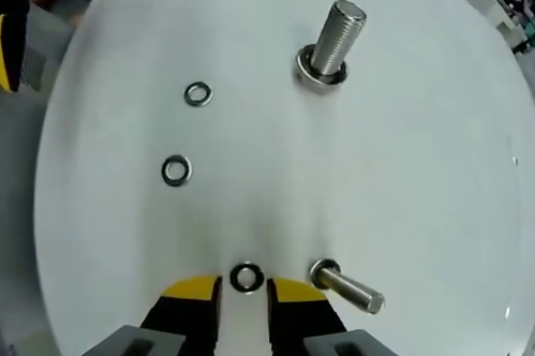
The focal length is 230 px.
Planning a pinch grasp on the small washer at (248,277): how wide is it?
roughly 20 millimeters

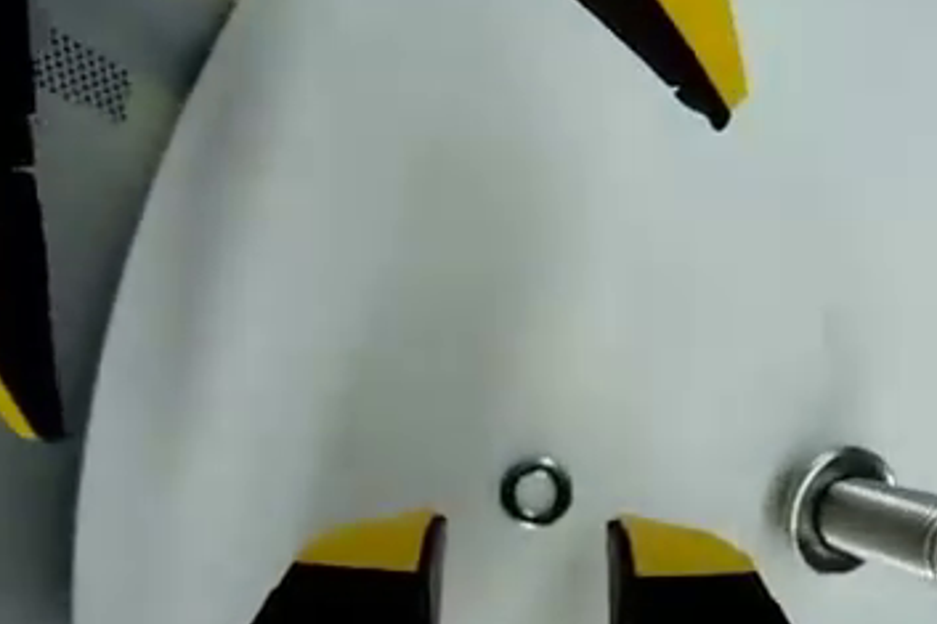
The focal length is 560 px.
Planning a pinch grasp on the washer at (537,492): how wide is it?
roughly 19 millimeters

